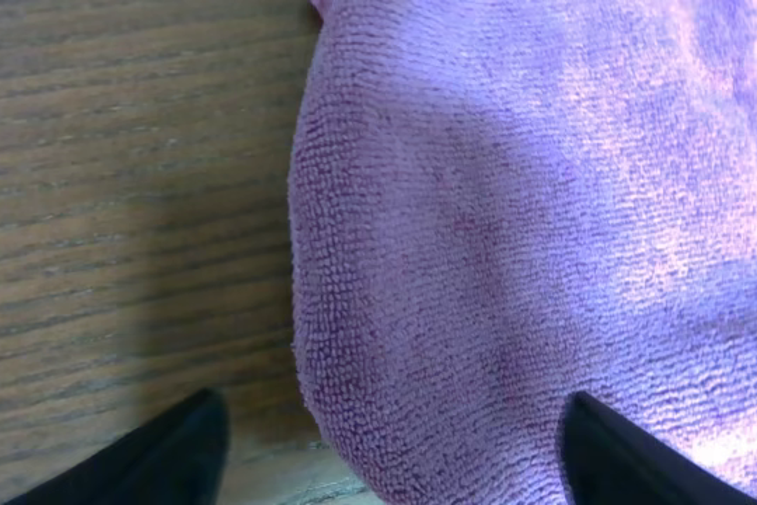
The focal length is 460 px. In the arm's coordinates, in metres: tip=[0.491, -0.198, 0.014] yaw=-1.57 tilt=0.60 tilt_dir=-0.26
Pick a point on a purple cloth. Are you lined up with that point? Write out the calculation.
Purple cloth: at (561, 183)
Spot straight below the gripper: (384, 413)
Error right in the picture ~ 0.049 m
Error up in the picture ~ 0.055 m
Picture right, in the arm's axes = (cos(yaw), sin(yaw)) = (cos(-1.57), sin(-1.57)) = (0.001, -1.000)
Picture up, in the arm's axes = (-sin(yaw), cos(yaw)) = (1.000, 0.001)
Move = error right * picture right + error up * picture up = 0.049 * (0.001, -1.000) + 0.055 * (1.000, 0.001) = (0.055, -0.049) m
Goal = tip + move = (0.491, -0.198) + (0.055, -0.049) = (0.546, -0.247) m
Length of the move = sqrt(0.055**2 + (-0.049)**2) = 0.074 m
Lined up (within 0.02 m)? 0.074 >= 0.02, so no
